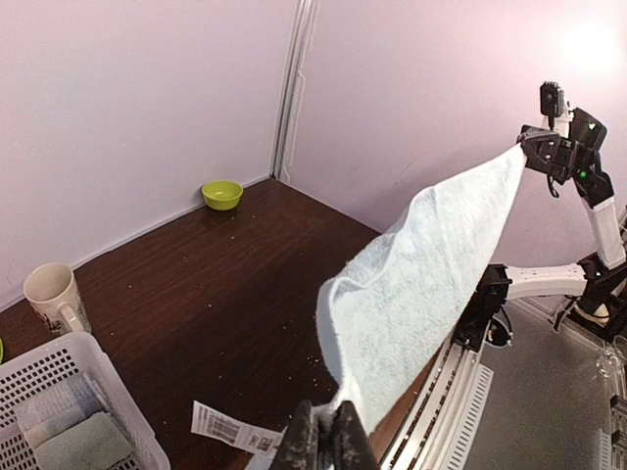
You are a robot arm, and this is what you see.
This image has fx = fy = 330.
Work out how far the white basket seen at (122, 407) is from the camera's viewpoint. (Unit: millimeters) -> 320 mm
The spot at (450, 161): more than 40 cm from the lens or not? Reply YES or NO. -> YES
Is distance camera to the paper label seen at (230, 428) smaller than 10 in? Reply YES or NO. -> NO
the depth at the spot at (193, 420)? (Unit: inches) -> 16.7 in
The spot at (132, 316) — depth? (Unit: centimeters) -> 54.3 cm
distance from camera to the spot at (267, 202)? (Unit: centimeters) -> 95.1 cm
